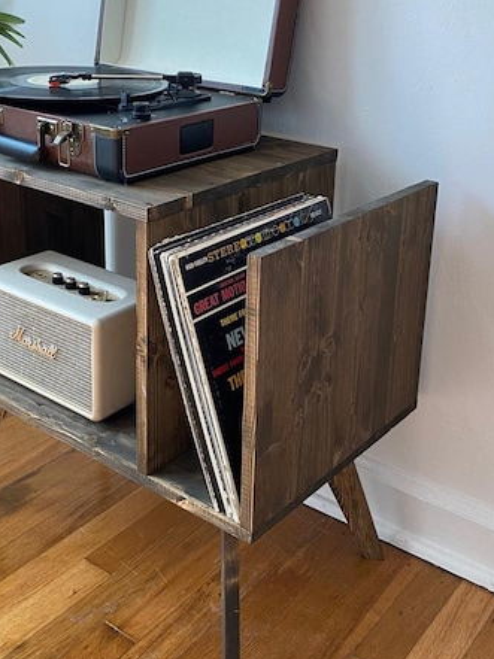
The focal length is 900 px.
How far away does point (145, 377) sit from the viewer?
1.18 m

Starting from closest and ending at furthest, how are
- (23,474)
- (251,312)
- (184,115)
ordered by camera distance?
(251,312), (184,115), (23,474)

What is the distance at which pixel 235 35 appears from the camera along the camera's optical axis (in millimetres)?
1433

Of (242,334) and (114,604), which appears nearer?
(242,334)

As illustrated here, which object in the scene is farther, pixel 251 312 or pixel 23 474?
pixel 23 474

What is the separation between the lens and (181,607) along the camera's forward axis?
1437 mm

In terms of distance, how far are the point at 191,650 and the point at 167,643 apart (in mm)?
38

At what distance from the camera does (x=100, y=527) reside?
1.60m

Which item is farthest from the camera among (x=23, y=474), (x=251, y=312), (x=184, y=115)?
(x=23, y=474)

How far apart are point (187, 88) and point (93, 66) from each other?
0.37 metres

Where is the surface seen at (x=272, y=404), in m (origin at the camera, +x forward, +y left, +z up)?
(1.11, -0.03, -0.09)

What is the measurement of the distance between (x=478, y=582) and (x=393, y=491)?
19 cm

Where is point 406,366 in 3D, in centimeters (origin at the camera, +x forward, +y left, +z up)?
(141, -24, -5)

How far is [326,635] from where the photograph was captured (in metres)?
1.40

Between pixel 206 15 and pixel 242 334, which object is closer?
pixel 242 334

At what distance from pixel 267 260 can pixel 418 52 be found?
51 centimetres

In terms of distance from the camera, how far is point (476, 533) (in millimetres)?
1512

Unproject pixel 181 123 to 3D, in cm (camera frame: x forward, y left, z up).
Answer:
(120, 9, 28)

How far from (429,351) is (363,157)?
326mm

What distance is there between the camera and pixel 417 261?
1.33 metres

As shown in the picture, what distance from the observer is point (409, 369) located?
1.42 metres

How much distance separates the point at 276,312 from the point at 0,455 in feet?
3.12

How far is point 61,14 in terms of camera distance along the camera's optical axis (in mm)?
1708
